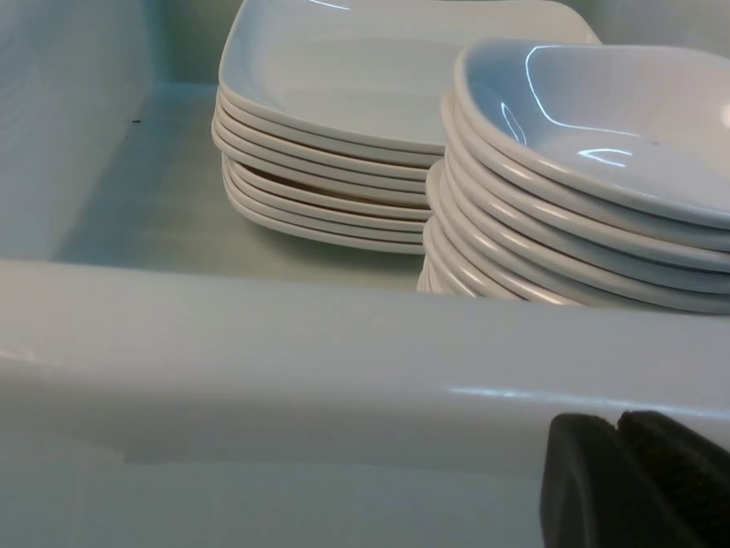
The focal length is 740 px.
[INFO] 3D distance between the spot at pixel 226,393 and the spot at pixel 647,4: 46.1 centimeters
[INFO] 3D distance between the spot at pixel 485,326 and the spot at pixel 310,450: 3.6 centimeters
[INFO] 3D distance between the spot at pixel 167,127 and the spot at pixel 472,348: 43.7 centimeters
